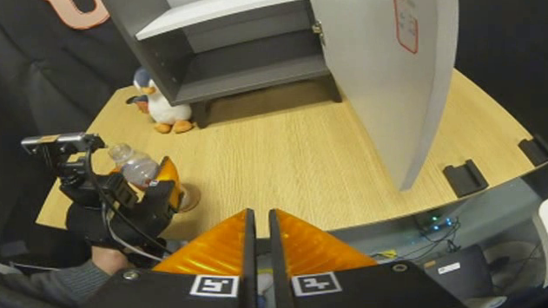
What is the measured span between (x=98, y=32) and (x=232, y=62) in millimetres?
662

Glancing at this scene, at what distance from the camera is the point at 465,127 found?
518 mm

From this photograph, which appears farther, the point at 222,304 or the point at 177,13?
the point at 177,13

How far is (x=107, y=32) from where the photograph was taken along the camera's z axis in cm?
87.9

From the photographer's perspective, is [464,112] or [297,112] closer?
[464,112]

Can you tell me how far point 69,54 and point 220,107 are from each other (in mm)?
781

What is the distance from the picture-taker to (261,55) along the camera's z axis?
746mm

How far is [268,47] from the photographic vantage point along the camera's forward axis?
78.2 cm

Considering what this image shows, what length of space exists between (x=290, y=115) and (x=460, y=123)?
432mm

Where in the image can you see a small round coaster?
(191, 195)

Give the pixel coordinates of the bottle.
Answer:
(134, 167)

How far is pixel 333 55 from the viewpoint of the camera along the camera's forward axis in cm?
45.4

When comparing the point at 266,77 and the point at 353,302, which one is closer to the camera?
the point at 353,302

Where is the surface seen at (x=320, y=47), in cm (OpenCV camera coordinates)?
(13.6, -33.1, 70.4)

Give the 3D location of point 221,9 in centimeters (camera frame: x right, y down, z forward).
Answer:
(-10.0, -31.5, 45.6)

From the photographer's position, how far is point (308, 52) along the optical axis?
27.67 inches

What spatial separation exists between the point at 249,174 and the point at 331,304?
540mm

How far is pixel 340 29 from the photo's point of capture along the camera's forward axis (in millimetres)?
328

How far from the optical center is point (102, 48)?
92.1 cm
